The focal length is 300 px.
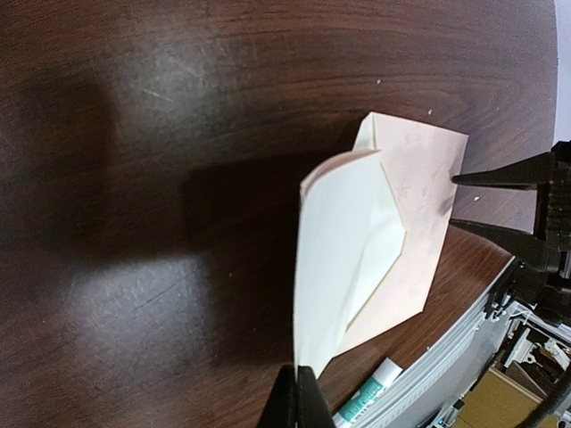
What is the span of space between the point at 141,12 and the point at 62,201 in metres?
0.070

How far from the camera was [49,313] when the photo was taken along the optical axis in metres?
0.090

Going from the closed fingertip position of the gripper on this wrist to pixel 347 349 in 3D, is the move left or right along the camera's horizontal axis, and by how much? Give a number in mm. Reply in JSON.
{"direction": "right", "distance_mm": 39}

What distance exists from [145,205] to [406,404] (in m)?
0.425

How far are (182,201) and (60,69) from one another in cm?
6.7

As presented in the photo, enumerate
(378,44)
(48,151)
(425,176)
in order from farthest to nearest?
(425,176) > (378,44) > (48,151)

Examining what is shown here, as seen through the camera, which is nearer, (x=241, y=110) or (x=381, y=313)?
(x=241, y=110)

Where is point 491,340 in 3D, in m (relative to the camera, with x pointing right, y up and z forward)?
(0.465, -0.275, 0.565)

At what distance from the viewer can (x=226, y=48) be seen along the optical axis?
9.6cm

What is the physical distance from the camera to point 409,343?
0.273 m

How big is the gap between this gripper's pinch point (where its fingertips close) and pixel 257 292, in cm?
5.7

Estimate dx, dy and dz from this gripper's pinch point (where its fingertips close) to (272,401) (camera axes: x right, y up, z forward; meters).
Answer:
(-0.007, 0.006, -0.023)

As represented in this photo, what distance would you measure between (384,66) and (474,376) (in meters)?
0.836

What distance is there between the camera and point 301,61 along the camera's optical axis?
113 mm

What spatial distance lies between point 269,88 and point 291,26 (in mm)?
29

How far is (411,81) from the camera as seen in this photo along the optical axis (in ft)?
0.496

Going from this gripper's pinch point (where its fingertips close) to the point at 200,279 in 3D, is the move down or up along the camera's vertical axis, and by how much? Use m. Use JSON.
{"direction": "up", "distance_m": 0.029}

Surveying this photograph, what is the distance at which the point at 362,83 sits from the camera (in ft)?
0.438

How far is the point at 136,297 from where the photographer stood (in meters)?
0.110

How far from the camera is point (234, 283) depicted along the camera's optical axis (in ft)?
0.440

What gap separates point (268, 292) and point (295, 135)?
76 millimetres

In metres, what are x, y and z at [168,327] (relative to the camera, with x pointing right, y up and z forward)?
(-0.057, -0.047, 0.123)

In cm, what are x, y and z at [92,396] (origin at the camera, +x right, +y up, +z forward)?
(-10.1, -8.7, 11.0)

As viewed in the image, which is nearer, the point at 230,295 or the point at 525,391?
the point at 230,295

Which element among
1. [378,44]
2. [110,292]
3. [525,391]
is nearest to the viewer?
[110,292]

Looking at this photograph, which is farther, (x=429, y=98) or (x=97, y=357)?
(x=429, y=98)

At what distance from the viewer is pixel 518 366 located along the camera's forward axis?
2.044 m
